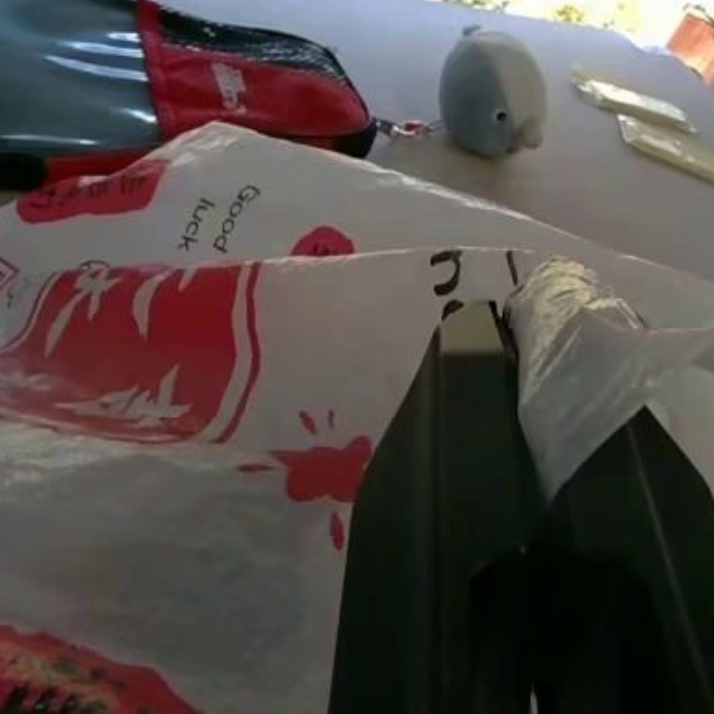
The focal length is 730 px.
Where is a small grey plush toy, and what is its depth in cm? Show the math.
Position in the image: (492, 82)
Endpoints: (493, 32), (493, 156)
Span in pixels = 156 − 32 = 124 px
True span ≈ 8.0 cm
Distance from the camera = focal length × true span / span in pixels = 730 × 8.0 / 124 = 47.1 cm
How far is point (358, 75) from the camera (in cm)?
50.3
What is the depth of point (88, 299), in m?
0.157
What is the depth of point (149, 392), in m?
0.132
